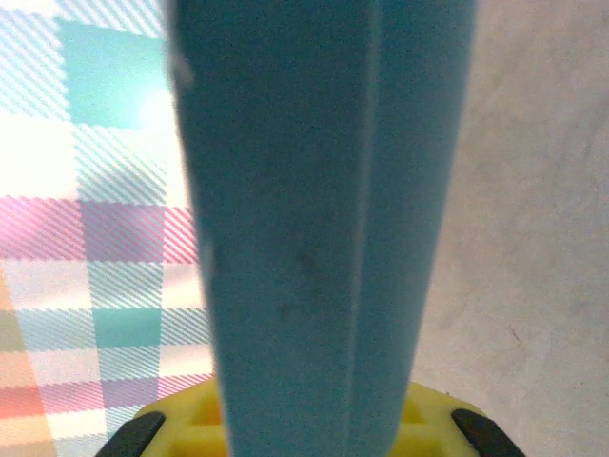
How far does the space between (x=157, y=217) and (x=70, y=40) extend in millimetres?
190

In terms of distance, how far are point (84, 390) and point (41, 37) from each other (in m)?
0.534

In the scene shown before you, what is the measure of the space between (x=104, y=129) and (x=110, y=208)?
3.60 inches

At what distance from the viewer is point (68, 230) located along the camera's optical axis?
1.358ft

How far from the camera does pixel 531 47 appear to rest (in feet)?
0.903

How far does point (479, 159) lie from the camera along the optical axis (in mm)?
318

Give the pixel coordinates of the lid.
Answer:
(314,239)

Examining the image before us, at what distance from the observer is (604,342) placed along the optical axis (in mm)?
219

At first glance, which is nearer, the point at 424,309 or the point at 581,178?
the point at 581,178

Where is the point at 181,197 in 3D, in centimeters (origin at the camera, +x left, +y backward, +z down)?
(13.3, -42.0, -3.6)

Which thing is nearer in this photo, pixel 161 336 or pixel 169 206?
pixel 169 206

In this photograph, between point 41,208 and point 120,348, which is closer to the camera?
point 41,208

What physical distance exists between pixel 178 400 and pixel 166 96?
0.339 metres

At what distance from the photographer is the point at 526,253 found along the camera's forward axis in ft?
0.886

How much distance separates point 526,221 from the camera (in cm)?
27.1

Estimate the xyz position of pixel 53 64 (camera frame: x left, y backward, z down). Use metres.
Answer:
(0.208, -0.313, -0.140)

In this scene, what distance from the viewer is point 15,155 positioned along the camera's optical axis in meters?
0.352

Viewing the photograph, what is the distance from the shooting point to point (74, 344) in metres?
0.528
